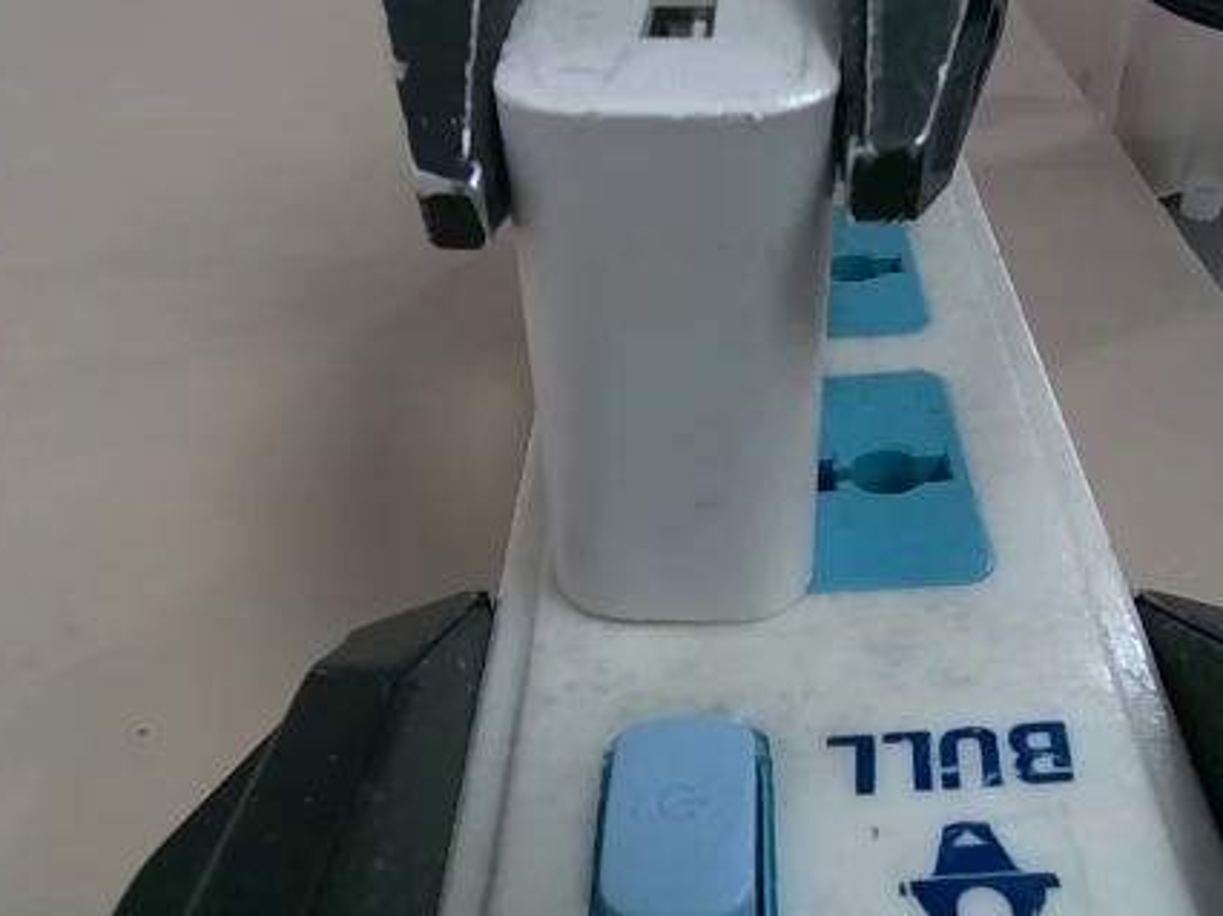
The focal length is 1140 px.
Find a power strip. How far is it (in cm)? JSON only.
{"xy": [928, 811], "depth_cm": 7.6}
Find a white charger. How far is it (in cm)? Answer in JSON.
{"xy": [667, 323], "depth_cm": 7.3}
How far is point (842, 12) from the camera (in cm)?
7.0
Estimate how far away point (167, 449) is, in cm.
17.2
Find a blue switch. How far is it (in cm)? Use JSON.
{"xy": [684, 845], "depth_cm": 7.6}
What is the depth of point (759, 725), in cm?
8.6
